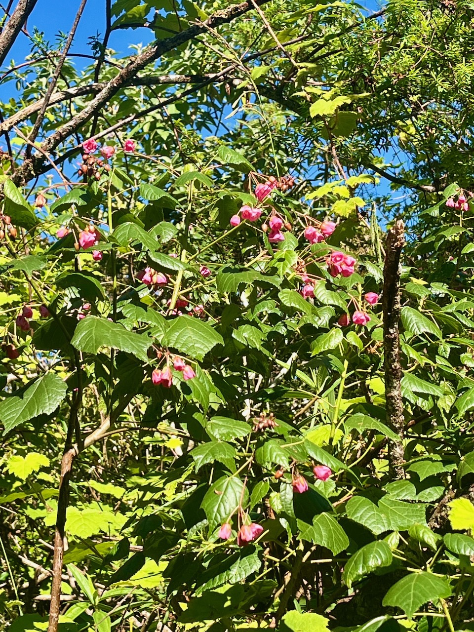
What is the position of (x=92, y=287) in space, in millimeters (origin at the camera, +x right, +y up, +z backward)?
(-278, 55, -1190)

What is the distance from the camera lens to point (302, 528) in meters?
1.15

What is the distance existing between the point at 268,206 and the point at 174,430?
0.61 metres

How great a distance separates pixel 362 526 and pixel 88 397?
228cm

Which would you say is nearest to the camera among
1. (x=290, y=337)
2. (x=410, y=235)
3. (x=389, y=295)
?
(x=389, y=295)

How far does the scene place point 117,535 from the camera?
2383 millimetres

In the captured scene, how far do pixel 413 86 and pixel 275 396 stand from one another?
1.39 m

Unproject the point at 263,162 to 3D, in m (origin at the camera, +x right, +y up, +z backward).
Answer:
(0.12, 0.72, -2.90)

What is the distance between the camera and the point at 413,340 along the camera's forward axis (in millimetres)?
1744

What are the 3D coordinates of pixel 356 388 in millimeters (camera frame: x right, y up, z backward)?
(499, -301, -2590)

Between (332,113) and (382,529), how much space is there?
137 centimetres

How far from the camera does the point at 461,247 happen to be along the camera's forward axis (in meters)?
2.02

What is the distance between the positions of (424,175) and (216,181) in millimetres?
900

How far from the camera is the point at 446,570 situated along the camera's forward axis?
4.96ft

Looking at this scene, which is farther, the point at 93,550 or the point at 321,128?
the point at 321,128

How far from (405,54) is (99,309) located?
4.42ft

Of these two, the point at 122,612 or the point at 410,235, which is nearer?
the point at 122,612

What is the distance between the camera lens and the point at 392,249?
3.79 feet

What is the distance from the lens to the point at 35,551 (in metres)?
2.92

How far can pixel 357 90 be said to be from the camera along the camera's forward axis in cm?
227

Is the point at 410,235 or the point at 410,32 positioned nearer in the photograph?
the point at 410,32

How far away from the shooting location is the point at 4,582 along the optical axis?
269 cm

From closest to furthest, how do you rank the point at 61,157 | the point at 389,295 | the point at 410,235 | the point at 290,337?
1. the point at 389,295
2. the point at 290,337
3. the point at 61,157
4. the point at 410,235
